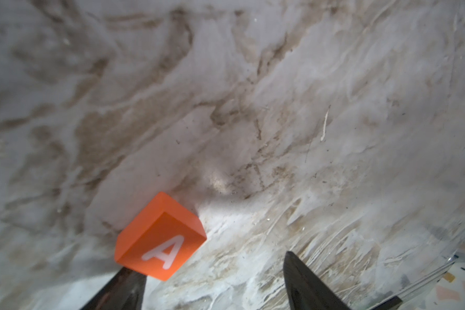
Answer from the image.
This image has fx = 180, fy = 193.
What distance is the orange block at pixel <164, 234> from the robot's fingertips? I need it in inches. 1.4 inches
